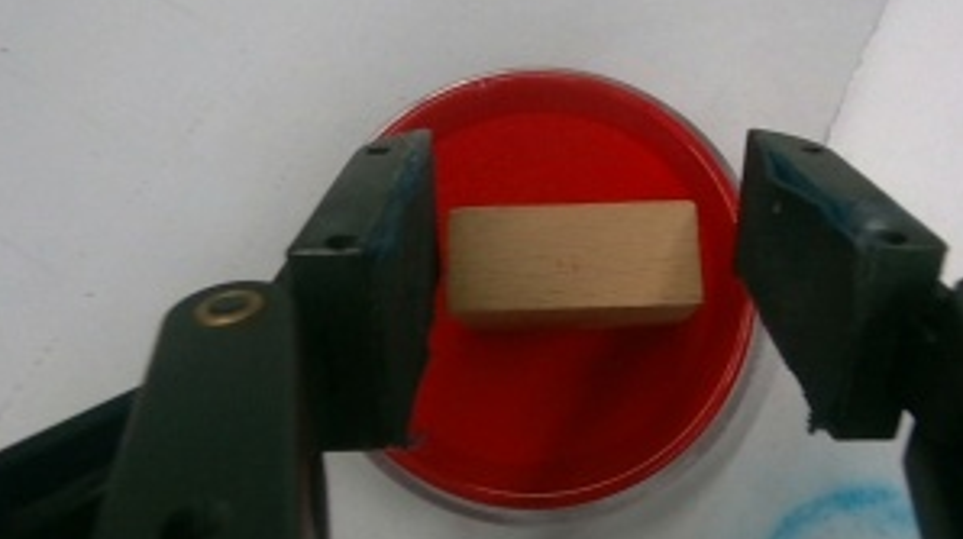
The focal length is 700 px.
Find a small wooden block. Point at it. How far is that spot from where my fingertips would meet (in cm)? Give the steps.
Where the fingertips would meet: pixel (584, 202), depth ≈ 10.8 cm
Small wooden block: pixel (554, 266), depth ≈ 9.2 cm
Ahead = object depth - fingertip depth = 9.2 - 10.8 = -1.6 cm
Right of the fingertips ≈ -0.5 cm
Down from the fingertips ≈ 0.9 cm
Total distance = √(ahead² + right² + down²) = √((-1.6)² + (-0.5)² + 0.9²) = 1.9 cm
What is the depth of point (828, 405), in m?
0.08
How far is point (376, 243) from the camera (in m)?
0.07
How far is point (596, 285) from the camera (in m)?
0.09
